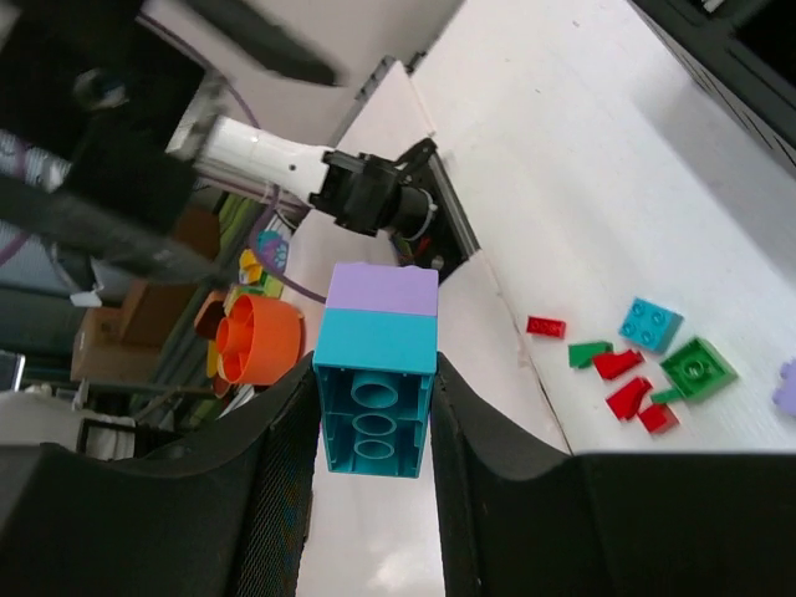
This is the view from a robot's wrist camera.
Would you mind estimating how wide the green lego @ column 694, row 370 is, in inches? Roughly 1.4 inches.
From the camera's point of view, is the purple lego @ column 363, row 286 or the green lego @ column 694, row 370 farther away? The green lego, I'd say.
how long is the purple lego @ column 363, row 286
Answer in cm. Probably 3.1 centimeters.
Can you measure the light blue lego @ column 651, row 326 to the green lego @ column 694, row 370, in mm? They're about 42 millimeters apart.
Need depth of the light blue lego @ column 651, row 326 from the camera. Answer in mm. I'd say 358 millimeters.
